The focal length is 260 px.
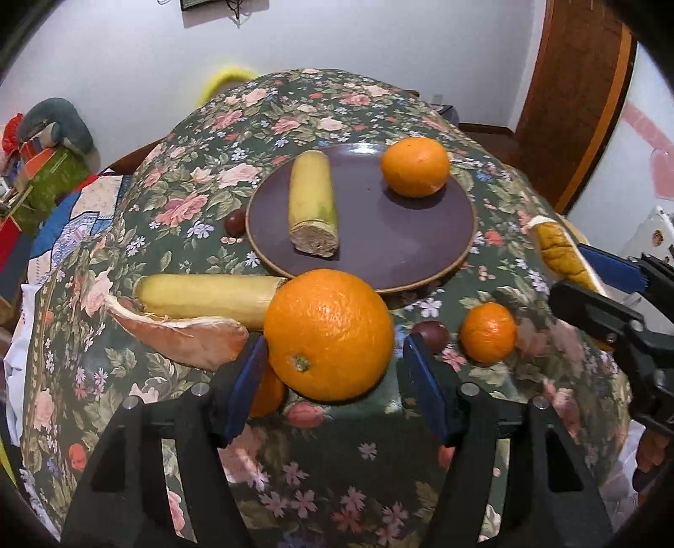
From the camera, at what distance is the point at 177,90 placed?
88.2cm

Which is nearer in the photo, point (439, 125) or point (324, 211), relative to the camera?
point (324, 211)

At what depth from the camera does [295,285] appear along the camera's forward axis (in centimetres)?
11.7

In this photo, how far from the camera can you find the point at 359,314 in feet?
0.353

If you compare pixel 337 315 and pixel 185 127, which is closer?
pixel 337 315

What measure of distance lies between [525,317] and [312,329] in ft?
0.524

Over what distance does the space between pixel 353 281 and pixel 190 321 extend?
0.087 meters

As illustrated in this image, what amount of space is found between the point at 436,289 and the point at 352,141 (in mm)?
253

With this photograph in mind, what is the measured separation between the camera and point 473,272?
7.05 inches

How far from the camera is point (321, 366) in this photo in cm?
10.4

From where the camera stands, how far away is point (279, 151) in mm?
309

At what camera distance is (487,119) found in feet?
5.167

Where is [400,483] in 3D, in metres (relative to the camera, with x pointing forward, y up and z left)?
(0.096, -0.107, -0.032)

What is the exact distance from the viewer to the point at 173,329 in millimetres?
116

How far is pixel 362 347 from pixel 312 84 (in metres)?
0.550

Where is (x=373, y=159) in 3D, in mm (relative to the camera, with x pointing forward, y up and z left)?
(255, 119, -37)

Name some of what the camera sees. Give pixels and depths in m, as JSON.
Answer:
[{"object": "plate", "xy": [421, 270], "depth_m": 0.170}, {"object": "tangerine", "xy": [489, 333], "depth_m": 0.126}, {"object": "desk", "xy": [337, 106], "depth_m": 0.398}, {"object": "orange", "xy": [415, 167], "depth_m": 0.194}]
